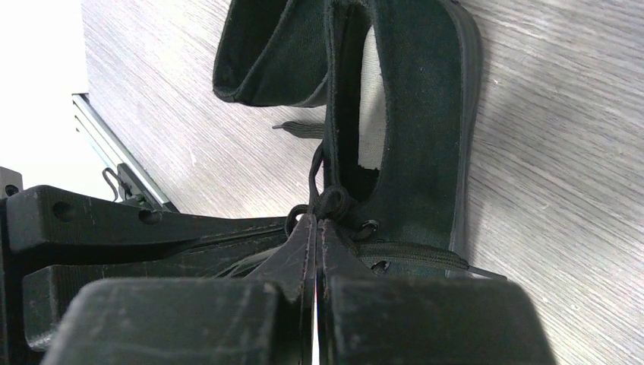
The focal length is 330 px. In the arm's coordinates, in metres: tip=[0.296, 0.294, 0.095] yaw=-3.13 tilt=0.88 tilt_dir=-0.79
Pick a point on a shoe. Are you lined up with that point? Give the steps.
Shoe: pixel (396, 204)
Spot straight below the gripper: (402, 182)
Offset right in the picture ~ 0.024 m
Offset up in the picture ~ 0.005 m, ignoring height (the point only appears below the landing spot because of the viewpoint)
Picture right, in the arm's axes = (cos(yaw), sin(yaw)) = (cos(-3.13), sin(-3.13)) = (-1.000, -0.012)
Picture up, in the arm's axes = (-sin(yaw), cos(yaw)) = (0.012, -1.000)
Move = offset right * picture right + offset up * picture up = 0.024 * (-1.000, -0.012) + 0.005 * (0.012, -1.000) = (-0.024, -0.005) m
New position = tip + move = (0.296, 0.294) + (-0.024, -0.005) = (0.272, 0.289) m
Length of the move = sqrt((-0.024)**2 + (-0.005)**2) = 0.025 m
Lined up (within 0.02 m)? 0.025 >= 0.02, so no
